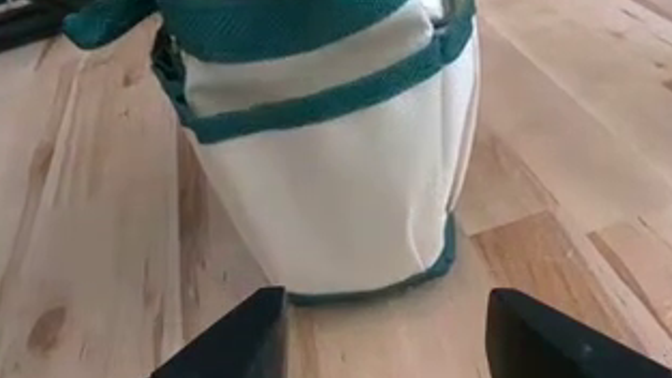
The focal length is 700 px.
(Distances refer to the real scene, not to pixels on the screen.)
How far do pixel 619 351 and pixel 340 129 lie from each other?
5.90 inches

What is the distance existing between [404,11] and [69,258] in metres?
0.253

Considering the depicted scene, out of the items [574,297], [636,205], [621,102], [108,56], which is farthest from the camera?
[108,56]

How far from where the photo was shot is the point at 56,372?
30.5 centimetres

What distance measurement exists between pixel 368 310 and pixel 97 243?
0.562 feet

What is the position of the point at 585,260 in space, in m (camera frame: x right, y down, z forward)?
(0.101, 0.029, 0.283)

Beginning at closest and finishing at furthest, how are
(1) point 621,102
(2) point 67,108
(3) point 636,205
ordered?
(3) point 636,205, (1) point 621,102, (2) point 67,108

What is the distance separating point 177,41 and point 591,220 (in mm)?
188

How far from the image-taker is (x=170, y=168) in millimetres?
426

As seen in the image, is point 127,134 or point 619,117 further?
point 127,134

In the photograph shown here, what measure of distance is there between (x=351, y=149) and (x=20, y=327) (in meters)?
0.209

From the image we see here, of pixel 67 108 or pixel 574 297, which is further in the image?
pixel 67 108

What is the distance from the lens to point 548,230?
0.302 metres

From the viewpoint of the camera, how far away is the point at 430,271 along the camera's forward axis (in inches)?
11.15

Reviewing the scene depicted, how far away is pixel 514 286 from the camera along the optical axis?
281mm

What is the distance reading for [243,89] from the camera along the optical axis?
220mm

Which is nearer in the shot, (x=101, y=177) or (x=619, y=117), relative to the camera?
(x=619, y=117)

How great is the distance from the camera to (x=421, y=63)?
0.701 ft

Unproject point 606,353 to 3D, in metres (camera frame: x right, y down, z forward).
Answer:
(0.032, 0.019, 0.081)

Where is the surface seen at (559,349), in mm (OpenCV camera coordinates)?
(26, 19, 81)

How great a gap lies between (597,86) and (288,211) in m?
0.221

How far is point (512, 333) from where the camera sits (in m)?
0.093

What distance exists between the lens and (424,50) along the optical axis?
212 millimetres
